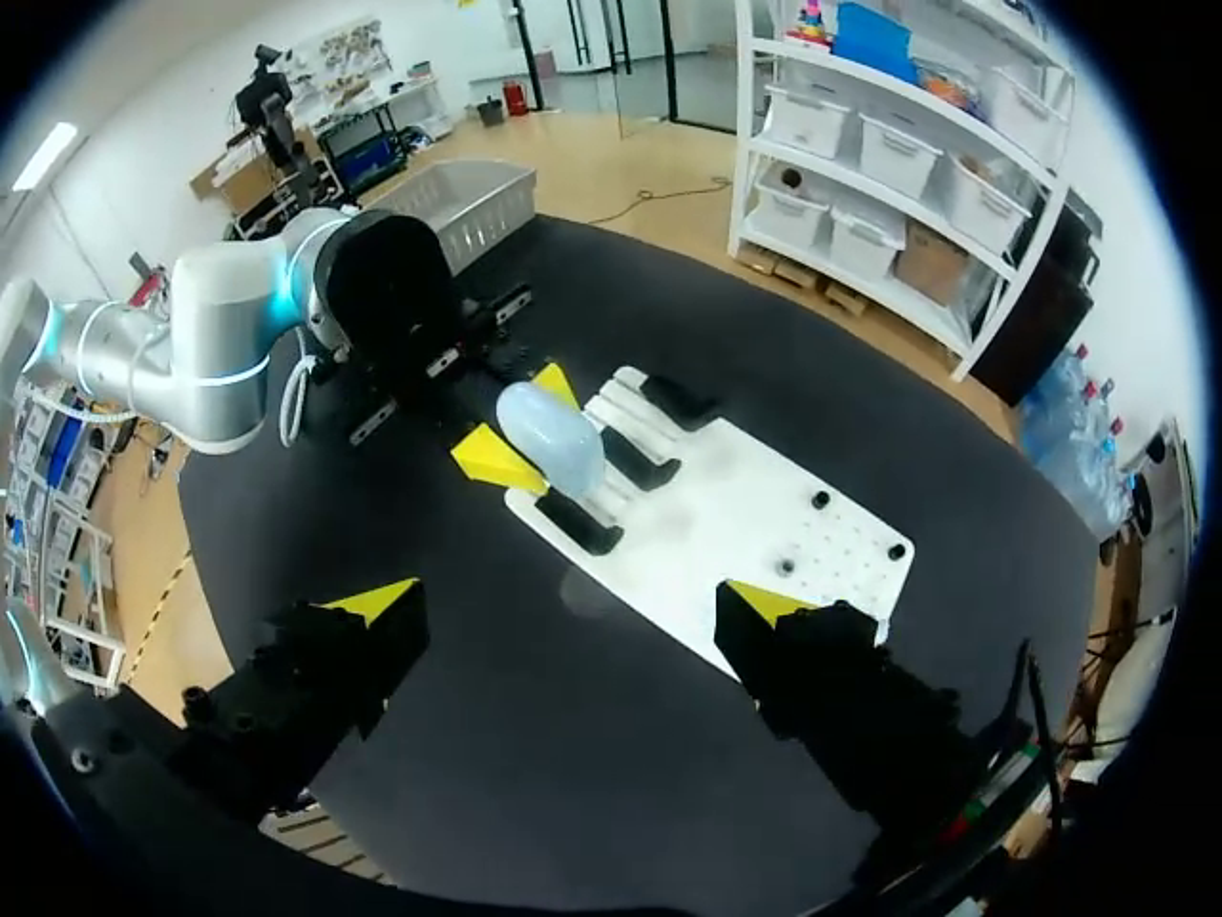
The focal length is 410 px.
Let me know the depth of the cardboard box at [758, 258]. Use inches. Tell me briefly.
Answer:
58.0 inches from the camera.
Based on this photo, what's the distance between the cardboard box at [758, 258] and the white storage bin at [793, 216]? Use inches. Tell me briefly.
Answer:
Approximately 11.2 inches.
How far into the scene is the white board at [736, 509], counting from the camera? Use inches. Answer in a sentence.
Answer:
I'd say 10.8 inches.
